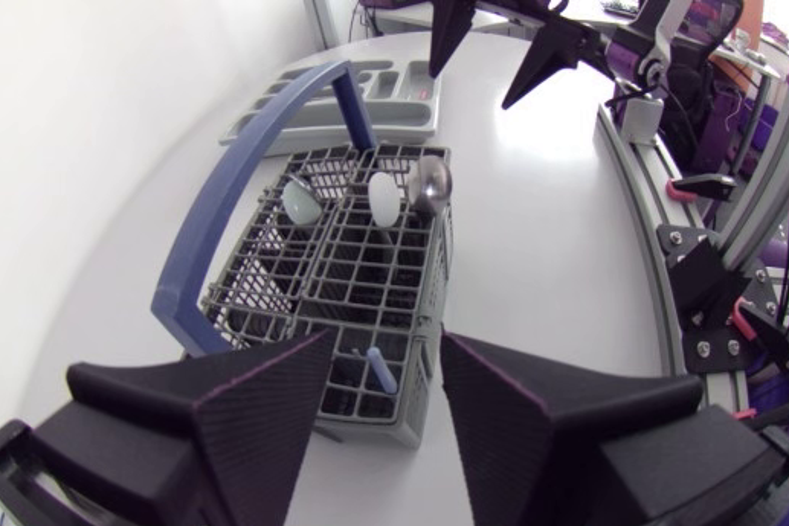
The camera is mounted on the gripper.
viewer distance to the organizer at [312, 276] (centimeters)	20.8
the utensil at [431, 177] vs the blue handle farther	utensil
